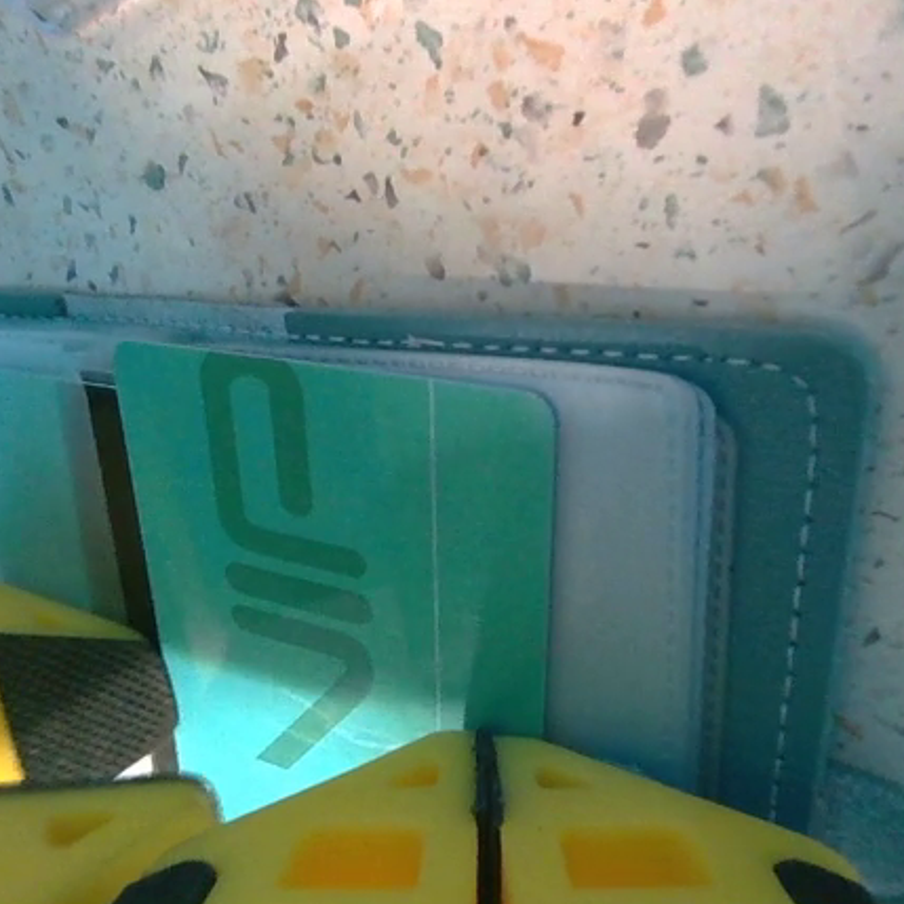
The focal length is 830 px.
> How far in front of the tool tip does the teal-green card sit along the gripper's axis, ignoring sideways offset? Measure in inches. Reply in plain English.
0.4 in or so.
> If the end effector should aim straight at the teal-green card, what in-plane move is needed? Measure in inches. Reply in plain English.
I'd say 0.6 in left and 1.1 in up.
